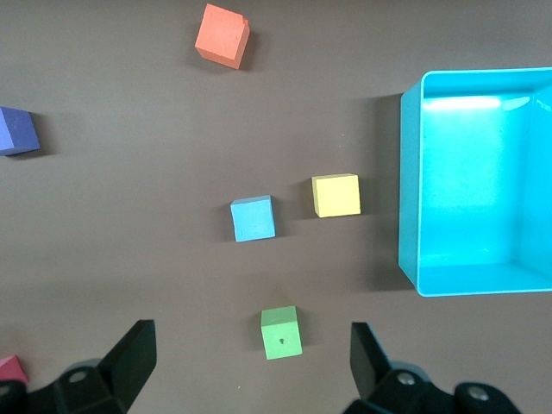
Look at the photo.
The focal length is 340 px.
Question: From where this photo was taken, how far away is the point at [71, 341]?
Answer: 60.7 centimeters

Question: If I'm looking through this camera, how far away is the point at [77, 220]?
Answer: 57.3 centimeters

Question: How far away from the viewer does the point at [377, 109] sit?
Answer: 54.8 centimeters

Question: The point at [486, 74] farther than the point at [134, 394] by?
Answer: 32.8 centimeters

Question: Quick one: depth of the point at [146, 368]?
Answer: 14.0 centimeters

Question: What's the camera's distance to the point at [65, 194]?
Answer: 56.5 centimeters

Question: how far is it the point at [77, 220] to the point at [71, 341]
Answer: 22.9 centimeters

